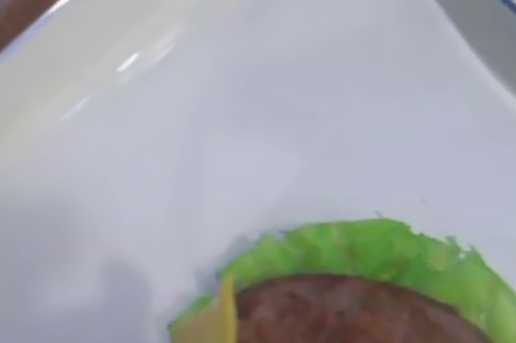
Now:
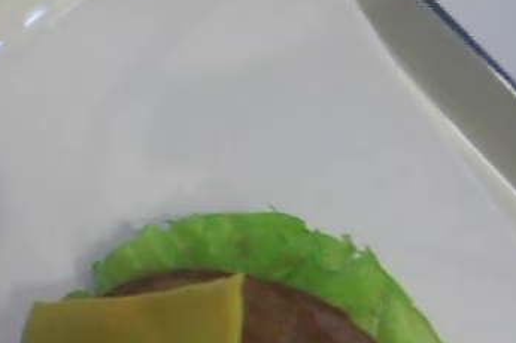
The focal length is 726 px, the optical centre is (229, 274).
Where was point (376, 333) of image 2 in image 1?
[485, 326]
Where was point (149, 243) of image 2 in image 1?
[266, 253]
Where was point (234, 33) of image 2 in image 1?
[333, 57]
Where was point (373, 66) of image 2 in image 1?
[467, 78]
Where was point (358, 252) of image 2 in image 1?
[463, 253]
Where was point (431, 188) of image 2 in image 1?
out of view
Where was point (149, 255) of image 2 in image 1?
[266, 263]
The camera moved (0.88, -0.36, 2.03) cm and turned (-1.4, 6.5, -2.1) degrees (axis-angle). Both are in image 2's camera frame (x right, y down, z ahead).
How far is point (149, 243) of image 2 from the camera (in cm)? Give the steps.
Match in image 1: (266, 253)
Lens distortion: small
Without the rotation = (266, 253) rotated by (1.4, -6.5, 2.1) degrees = (185, 235)
Shift in x = 185 − 149 = 36 px
Pixels from centre = 185 − 229 = -44 px
Depth = (focal length × move right − pixels from centre × move ahead) ÷ shift = (726 × 0.88 − (-44) × 2.03) ÷ 36 = (638.88 − (-89.32)) ÷ 36 = 728.2 ÷ 36 = 20.2 cm
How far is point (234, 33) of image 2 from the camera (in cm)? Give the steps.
Match in image 1: (333, 57)
Lens distortion: small
Without the rotation = (333, 57) rotated by (1.4, -6.5, 2.1) degrees = (259, 42)
Shift in x = 259 − 234 = 25 px
Pixels from centre = 259 − 229 = 30 px
Depth = (focal length × move right − pixels from centre × move ahead) ÷ shift = (726 × 0.88 − 30 × 2.03) ÷ 25 = (638.88 − 60.9) ÷ 25 = 577.98 ÷ 25 = 23.1 cm
